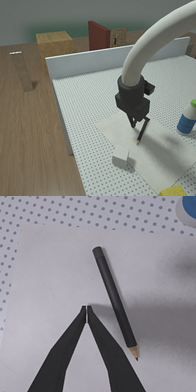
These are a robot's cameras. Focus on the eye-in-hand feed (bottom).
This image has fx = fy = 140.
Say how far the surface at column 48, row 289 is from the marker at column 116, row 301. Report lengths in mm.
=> 90 millimeters.
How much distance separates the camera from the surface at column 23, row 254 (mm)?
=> 186 millimeters.
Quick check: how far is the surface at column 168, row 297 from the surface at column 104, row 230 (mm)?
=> 118 millimeters.
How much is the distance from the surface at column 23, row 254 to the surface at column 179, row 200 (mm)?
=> 214 millimeters.
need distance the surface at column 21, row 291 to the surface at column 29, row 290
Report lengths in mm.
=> 11 millimeters.
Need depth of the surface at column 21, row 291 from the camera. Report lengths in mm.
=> 182 millimeters.
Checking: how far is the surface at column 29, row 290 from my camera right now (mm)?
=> 182 millimeters.
